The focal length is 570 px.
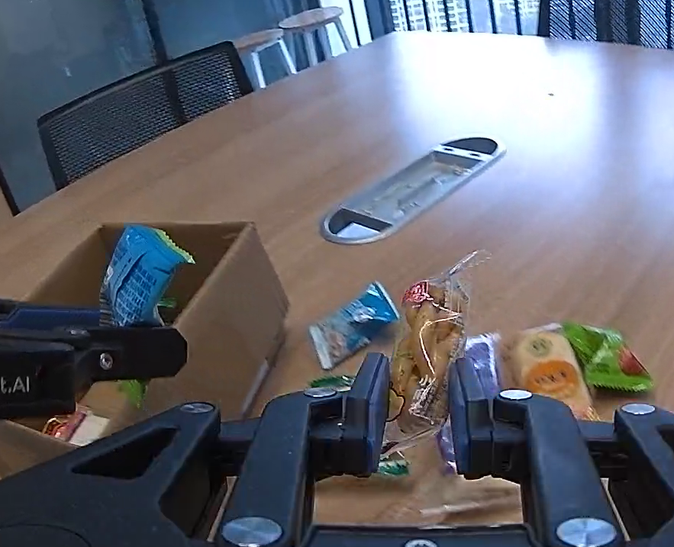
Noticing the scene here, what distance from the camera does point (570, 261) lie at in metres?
0.43

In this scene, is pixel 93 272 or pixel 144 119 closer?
pixel 93 272

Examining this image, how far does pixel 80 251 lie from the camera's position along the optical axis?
42.6cm

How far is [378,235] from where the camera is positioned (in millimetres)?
533

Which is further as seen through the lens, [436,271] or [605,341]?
[436,271]

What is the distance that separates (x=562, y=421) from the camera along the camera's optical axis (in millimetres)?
87

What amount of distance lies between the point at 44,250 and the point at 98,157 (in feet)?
1.34

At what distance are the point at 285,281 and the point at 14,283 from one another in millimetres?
396

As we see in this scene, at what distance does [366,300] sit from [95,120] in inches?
34.45

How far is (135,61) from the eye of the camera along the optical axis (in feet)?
6.96

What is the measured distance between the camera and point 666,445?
77 millimetres

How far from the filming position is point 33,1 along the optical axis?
1.76m

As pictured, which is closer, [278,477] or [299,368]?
[278,477]

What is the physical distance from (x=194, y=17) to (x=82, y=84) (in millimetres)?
561

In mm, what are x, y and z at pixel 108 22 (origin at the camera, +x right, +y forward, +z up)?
(-944, 1989, 967)

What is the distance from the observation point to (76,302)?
420mm

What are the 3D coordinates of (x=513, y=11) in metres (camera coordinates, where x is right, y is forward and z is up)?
(0.636, 1.885, 0.974)

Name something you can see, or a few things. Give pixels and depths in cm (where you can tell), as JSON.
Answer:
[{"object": "box", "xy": [237, 292], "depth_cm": 36.4}, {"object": "bag", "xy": [137, 274], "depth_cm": 19.8}, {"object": "green packet", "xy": [607, 352], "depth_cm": 30.7}, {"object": "yellow-orange bar", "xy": [546, 373], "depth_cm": 31.2}, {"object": "small blue packet", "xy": [355, 327], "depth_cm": 40.0}, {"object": "metal cable hatch", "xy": [412, 189]}]
